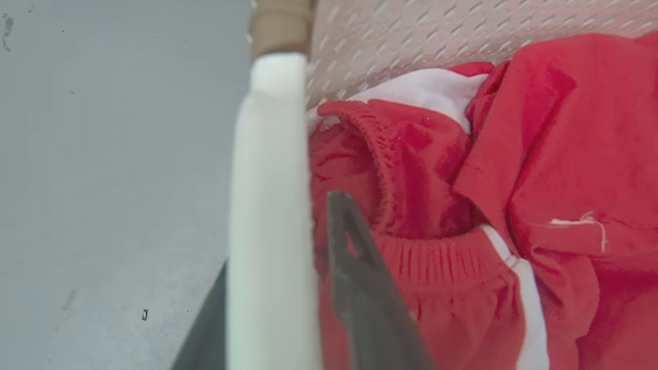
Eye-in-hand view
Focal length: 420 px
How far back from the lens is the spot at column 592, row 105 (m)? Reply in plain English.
The camera's distance to the spot at column 592, row 105 comes out to 0.227m.

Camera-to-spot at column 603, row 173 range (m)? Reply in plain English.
The camera depth at the spot at column 603, row 173 is 0.226m.

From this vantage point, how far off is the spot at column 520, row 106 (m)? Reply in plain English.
The estimated depth of the spot at column 520, row 106 from the camera is 0.220m.

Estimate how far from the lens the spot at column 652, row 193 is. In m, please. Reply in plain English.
The z-distance from the camera to the spot at column 652, row 193 is 0.225m.

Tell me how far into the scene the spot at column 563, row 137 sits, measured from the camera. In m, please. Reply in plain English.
Relative to the camera, the spot at column 563, row 137 sits at a depth of 0.223m.

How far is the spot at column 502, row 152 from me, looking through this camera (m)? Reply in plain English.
From where the picture was taken, the spot at column 502, row 152 is about 0.206m away.

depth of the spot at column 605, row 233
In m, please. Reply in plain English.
From where the picture was taken, the spot at column 605, row 233 is about 0.214m away.

